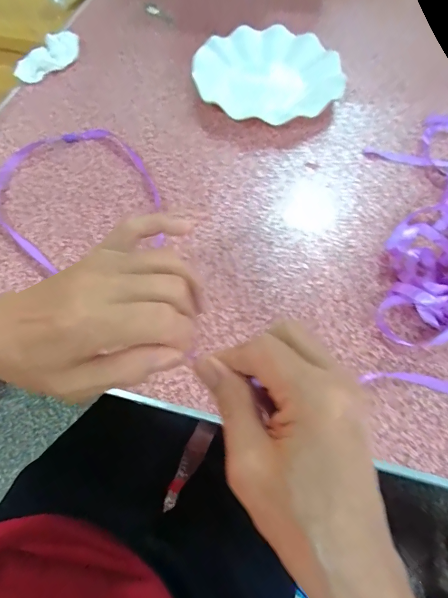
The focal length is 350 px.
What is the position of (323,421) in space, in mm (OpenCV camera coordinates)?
(43, 52, 149)

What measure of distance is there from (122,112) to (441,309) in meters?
0.411

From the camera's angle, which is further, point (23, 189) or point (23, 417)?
point (23, 417)

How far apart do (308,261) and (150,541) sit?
403 mm

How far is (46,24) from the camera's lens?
575 millimetres

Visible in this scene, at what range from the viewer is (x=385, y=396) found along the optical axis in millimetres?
283

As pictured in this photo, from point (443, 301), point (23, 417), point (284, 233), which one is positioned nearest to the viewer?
point (443, 301)

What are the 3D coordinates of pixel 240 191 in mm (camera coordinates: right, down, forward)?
(18, -118, 381)

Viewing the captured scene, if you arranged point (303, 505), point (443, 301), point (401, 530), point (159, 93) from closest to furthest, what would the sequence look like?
point (303, 505) → point (443, 301) → point (159, 93) → point (401, 530)

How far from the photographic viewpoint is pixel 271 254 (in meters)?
0.344

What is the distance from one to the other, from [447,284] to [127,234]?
0.891 feet

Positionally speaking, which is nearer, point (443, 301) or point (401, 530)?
point (443, 301)

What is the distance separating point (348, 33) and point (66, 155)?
1.443 ft

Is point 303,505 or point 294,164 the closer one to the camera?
point 303,505

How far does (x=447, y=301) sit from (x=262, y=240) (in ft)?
0.571

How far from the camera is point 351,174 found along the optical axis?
15.51 inches

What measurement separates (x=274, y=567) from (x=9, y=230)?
0.471 metres

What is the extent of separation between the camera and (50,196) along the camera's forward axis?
0.373 m

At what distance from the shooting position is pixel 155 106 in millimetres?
427

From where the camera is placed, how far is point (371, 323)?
312 millimetres

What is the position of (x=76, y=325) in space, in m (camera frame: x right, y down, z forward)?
(-0.075, 0.013, 0.176)

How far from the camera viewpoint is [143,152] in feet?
1.325

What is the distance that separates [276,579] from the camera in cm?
39.2
